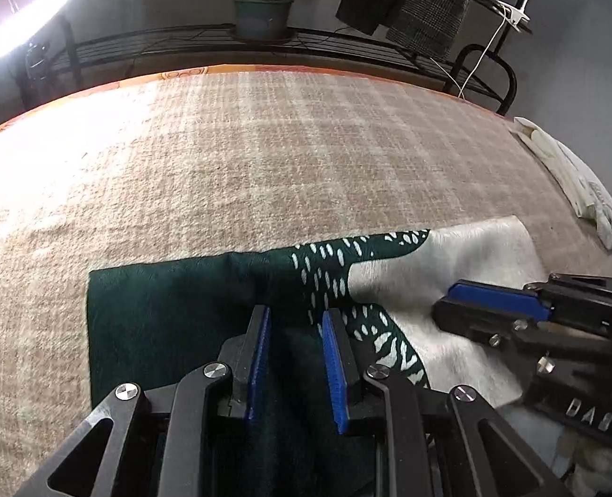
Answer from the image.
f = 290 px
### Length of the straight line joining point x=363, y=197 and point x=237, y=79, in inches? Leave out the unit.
7.2

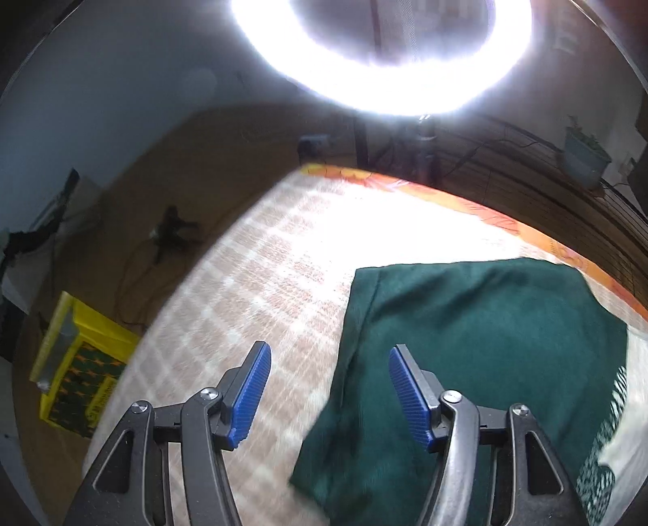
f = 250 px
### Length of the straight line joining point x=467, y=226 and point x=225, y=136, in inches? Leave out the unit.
58.2

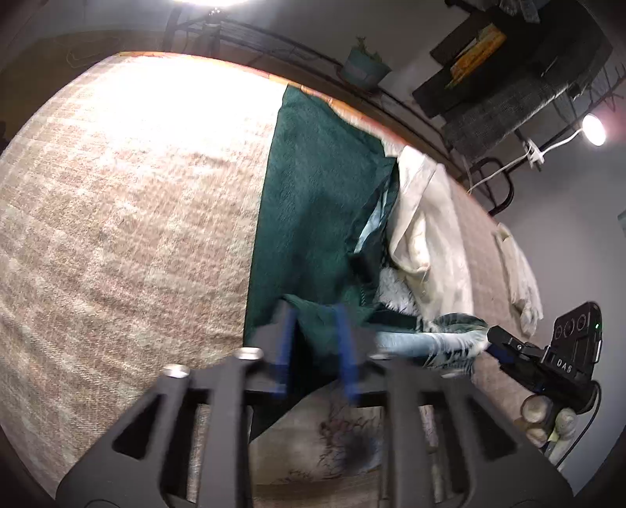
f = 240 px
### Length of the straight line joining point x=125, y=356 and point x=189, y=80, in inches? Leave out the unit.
11.9

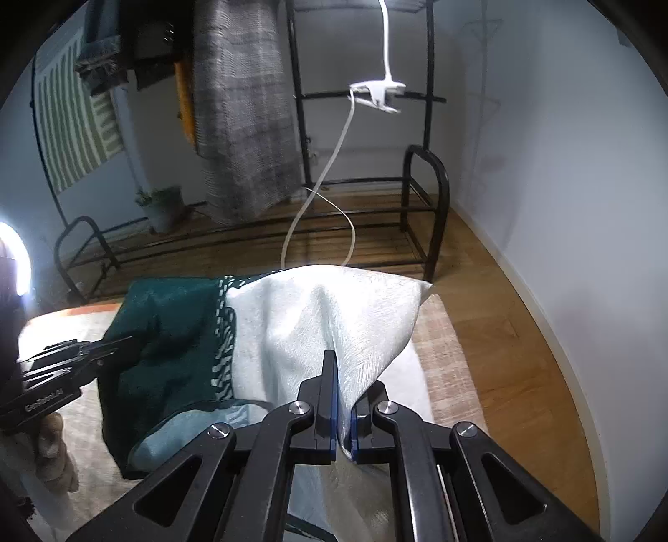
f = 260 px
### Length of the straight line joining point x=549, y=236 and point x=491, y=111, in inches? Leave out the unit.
23.8

